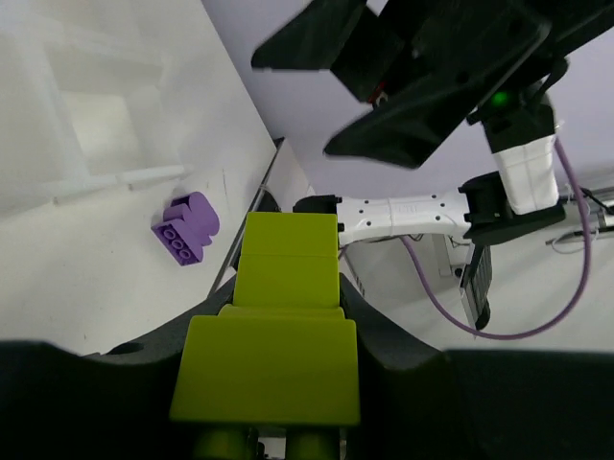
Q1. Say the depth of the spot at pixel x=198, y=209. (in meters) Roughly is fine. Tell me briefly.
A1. The camera sees the spot at pixel x=198, y=209 at a depth of 0.47m.

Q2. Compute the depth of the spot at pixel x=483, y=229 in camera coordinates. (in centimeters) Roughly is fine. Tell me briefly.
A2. The spot at pixel x=483, y=229 sits 51cm from the camera.

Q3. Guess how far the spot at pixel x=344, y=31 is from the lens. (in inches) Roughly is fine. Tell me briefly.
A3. In this image, the depth of the spot at pixel x=344, y=31 is roughly 10in.

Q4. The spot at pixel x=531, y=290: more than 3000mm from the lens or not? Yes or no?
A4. No.

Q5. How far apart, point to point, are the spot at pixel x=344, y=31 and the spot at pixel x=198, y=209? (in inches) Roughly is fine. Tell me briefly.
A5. The estimated distance from the spot at pixel x=198, y=209 to the spot at pixel x=344, y=31 is 11in.

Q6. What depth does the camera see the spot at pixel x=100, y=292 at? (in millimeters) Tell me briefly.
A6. The z-distance from the camera to the spot at pixel x=100, y=292 is 356mm.

